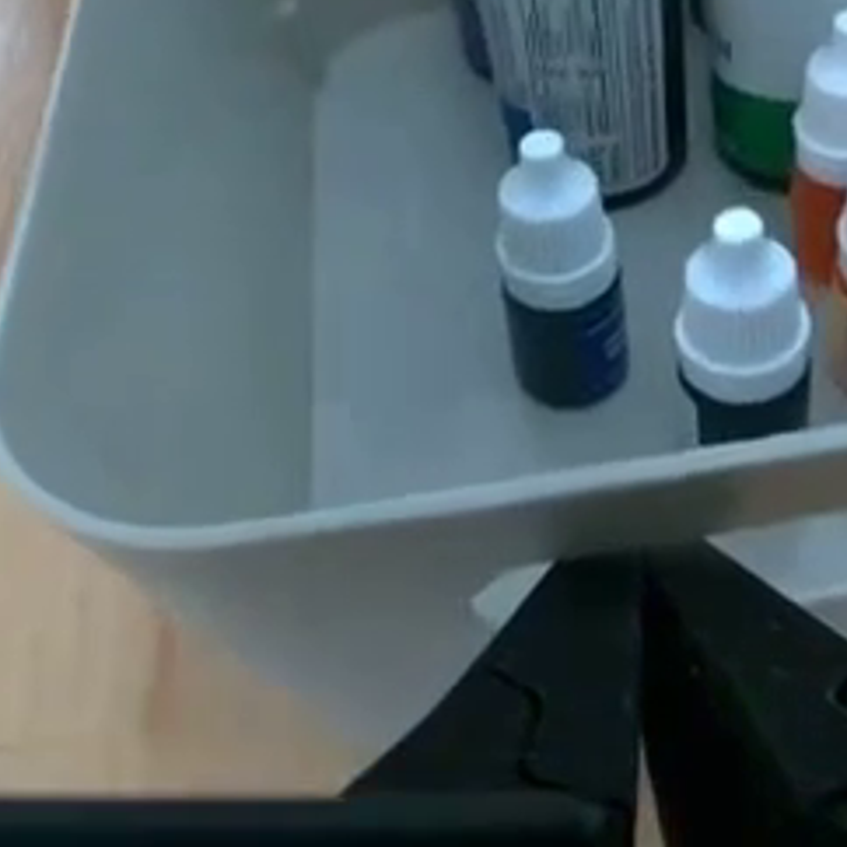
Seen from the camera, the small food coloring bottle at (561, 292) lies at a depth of 167 millimeters.
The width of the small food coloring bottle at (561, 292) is 17 millimeters.
